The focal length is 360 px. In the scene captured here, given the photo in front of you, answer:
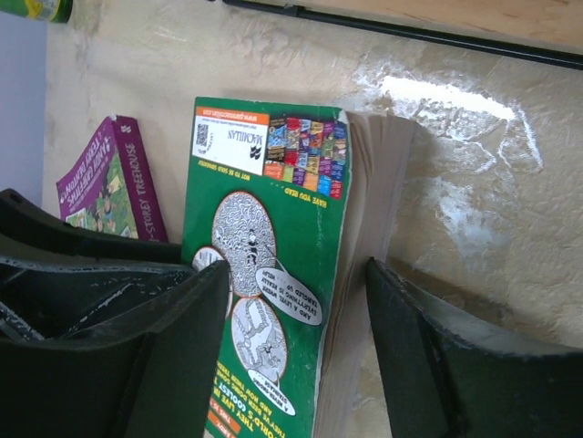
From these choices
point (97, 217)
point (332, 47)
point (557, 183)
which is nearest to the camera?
point (557, 183)

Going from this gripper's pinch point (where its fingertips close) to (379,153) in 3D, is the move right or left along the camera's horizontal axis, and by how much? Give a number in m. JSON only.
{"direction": "right", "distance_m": 0.031}

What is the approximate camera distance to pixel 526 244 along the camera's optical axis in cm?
12.1

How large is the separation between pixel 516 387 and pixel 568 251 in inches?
4.21

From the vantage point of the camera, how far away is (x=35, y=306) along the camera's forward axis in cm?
18.8

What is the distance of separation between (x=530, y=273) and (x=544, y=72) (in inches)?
2.60

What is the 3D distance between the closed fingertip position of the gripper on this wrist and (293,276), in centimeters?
0.9

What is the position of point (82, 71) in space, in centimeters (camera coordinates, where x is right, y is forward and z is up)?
(-23.7, 38.8, 16.7)

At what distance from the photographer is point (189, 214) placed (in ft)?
0.714

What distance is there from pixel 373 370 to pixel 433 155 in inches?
3.82

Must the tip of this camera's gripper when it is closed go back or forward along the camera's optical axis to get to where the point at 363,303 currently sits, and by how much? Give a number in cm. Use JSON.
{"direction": "back", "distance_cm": 5.4}

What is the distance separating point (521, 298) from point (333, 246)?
0.068 m

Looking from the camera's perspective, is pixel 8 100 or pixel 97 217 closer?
pixel 97 217

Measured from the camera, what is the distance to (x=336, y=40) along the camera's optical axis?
16.7 cm

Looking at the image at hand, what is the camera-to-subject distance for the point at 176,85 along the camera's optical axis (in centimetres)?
26.3

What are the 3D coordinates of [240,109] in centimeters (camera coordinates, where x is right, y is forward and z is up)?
(-2.9, 17.7, 5.7)

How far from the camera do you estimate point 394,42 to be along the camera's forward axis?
0.148 meters

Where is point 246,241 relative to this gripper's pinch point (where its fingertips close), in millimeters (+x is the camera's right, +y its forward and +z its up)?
(-25, 31, 10)

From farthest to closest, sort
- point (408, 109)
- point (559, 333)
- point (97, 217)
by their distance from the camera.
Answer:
point (97, 217), point (408, 109), point (559, 333)

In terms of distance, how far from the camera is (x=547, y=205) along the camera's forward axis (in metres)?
0.117

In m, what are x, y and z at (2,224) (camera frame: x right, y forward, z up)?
(-0.174, 0.208, 0.000)

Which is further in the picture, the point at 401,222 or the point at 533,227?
the point at 401,222

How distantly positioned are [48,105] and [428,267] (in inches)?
21.46

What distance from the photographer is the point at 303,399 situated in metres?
0.159

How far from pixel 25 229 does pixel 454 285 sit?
236 millimetres

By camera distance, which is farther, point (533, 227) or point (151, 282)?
point (151, 282)

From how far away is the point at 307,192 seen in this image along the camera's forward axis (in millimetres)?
148
